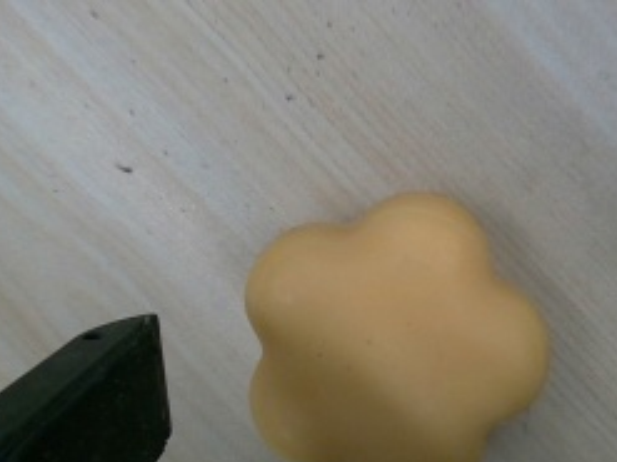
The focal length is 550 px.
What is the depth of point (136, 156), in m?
0.136
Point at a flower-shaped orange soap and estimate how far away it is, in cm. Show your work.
Position in the image: (398, 343)
Endpoints: (260, 434), (499, 275)
Size in the image = sqrt((499 - 260)**2 + (434 - 275)**2) = 287 px
Actual size ~ 5.7 cm
Distance = focal length * actual size / size in the image = 550 * 5.7 / 287 = 10.9 cm
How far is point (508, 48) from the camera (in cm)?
12.7
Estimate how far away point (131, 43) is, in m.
0.132
